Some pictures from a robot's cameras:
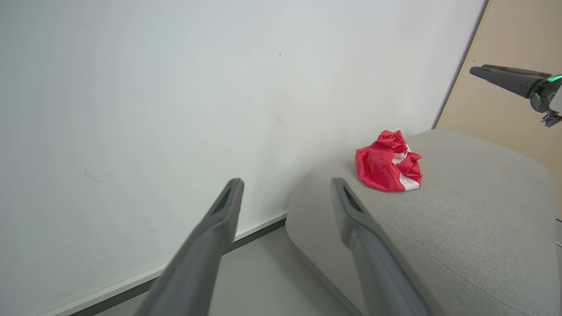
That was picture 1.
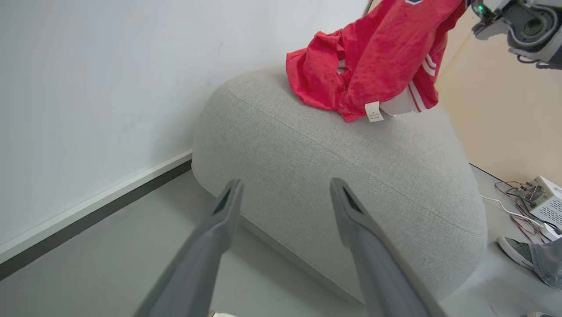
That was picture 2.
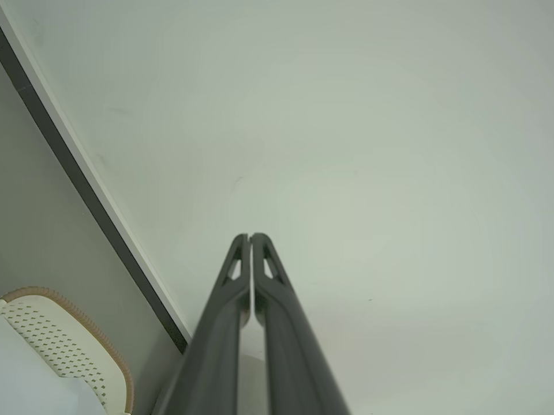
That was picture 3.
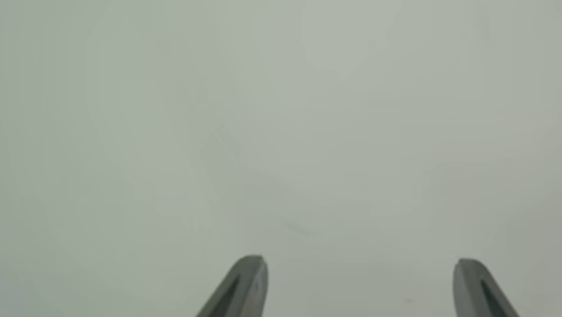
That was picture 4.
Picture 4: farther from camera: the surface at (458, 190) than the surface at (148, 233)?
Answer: no
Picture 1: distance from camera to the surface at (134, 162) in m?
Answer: 0.419
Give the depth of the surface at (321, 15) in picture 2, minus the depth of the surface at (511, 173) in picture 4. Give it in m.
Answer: 0.315
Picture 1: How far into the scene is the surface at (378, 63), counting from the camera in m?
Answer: 0.773
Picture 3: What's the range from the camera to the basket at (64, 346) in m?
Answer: 0.408
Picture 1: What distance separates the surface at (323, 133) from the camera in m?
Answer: 0.761
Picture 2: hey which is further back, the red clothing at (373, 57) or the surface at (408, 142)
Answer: surface at (408, 142)
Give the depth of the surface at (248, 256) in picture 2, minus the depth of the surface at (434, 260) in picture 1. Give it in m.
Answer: 0.129
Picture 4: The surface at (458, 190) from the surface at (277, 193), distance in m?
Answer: 0.234
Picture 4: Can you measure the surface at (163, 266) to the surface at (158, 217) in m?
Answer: 0.085
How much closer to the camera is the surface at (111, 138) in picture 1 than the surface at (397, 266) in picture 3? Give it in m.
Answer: 0.322
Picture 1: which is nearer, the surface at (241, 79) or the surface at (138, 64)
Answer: surface at (138, 64)
